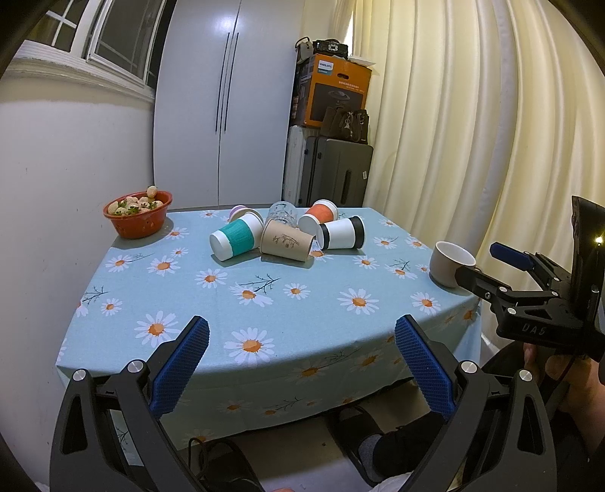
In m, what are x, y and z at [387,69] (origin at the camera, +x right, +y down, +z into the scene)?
(0.526, -1.152, 1.052)

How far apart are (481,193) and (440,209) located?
0.936 ft

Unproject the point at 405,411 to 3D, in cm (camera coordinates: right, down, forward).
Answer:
(31.8, 49.0, 54.9)

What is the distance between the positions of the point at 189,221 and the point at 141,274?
241 millimetres

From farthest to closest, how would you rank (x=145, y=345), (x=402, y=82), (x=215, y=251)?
(x=402, y=82) → (x=215, y=251) → (x=145, y=345)

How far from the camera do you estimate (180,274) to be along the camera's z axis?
36.2 centimetres

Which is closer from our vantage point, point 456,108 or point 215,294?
point 215,294

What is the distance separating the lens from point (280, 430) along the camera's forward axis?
1.606 feet

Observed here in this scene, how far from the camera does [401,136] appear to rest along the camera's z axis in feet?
3.664

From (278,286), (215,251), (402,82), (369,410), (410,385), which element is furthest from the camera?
(402,82)

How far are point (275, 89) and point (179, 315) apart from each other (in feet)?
5.507

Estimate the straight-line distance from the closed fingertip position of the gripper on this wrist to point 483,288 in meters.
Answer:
0.138

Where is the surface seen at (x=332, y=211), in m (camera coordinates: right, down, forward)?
(0.071, -0.101, 0.562)

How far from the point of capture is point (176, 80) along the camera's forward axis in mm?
1094

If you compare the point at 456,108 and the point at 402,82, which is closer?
the point at 456,108

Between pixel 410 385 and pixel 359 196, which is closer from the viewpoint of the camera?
pixel 410 385

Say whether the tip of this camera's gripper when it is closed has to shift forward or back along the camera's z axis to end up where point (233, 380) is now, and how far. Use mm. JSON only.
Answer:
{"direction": "forward", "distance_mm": 110}

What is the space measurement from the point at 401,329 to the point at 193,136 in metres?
1.731

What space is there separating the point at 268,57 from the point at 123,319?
178.9 centimetres

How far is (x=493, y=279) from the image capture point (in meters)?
0.135

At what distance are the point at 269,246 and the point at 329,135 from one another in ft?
3.804

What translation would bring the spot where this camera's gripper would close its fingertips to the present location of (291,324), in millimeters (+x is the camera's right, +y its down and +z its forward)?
(-16, 61, 176)

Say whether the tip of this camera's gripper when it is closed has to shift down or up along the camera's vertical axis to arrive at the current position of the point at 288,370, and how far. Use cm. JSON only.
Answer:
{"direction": "down", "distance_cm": 11.1}

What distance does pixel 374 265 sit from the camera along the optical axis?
18.52 inches

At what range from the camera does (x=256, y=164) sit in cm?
164.2

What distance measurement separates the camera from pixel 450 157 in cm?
87.4

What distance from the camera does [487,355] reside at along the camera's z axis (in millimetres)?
717
